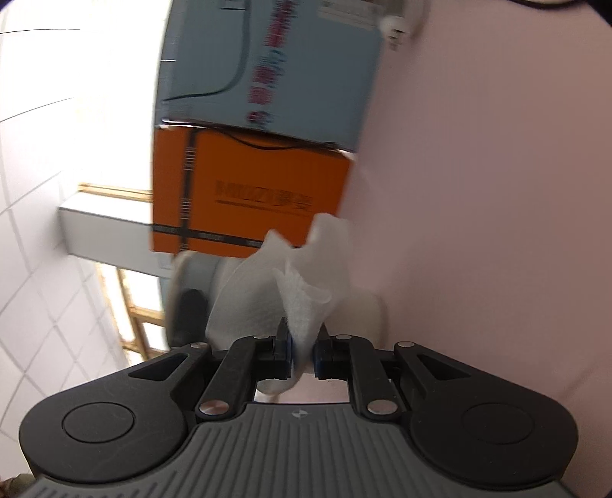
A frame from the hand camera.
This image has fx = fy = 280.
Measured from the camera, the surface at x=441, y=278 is 14.0 centimetres away.
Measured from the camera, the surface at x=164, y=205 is 39.0 centimetres away.
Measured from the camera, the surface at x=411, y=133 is 20.0 centimetres away.
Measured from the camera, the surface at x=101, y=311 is 269.8 centimetres away.
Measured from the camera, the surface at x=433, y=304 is 14.3 centimetres away.
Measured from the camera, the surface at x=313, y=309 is 11.1 centimetres away.
